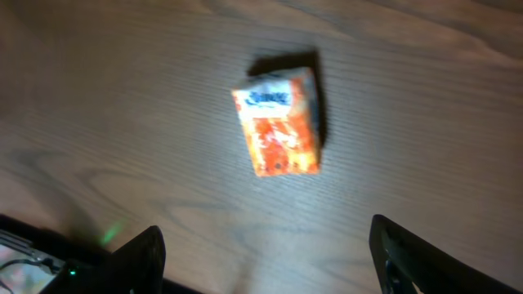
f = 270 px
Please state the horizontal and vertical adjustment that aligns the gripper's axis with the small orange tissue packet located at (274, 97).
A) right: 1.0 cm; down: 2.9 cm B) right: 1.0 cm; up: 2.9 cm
B)
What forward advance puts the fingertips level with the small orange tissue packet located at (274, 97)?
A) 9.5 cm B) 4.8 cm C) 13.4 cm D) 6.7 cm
A)
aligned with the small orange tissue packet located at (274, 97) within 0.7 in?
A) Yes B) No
B)
